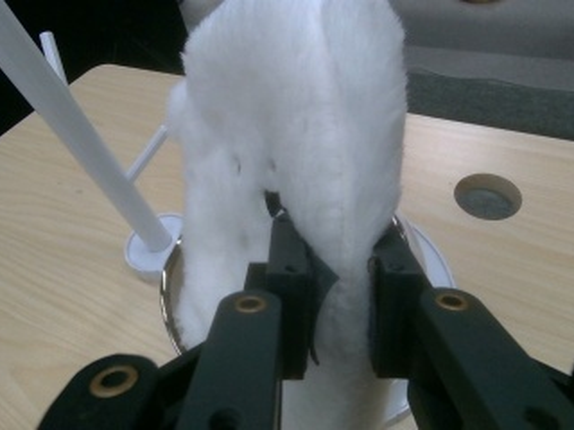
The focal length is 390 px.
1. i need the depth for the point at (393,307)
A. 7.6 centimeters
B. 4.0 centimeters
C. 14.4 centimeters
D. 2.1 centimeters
A
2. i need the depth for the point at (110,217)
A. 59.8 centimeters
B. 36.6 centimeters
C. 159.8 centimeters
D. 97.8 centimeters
B
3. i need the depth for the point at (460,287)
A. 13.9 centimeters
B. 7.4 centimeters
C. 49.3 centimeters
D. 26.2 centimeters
D
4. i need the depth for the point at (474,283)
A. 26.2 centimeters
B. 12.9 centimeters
A
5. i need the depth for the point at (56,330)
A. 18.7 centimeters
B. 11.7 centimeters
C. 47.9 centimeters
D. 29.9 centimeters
D
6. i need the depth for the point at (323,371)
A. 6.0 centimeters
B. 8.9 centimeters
B
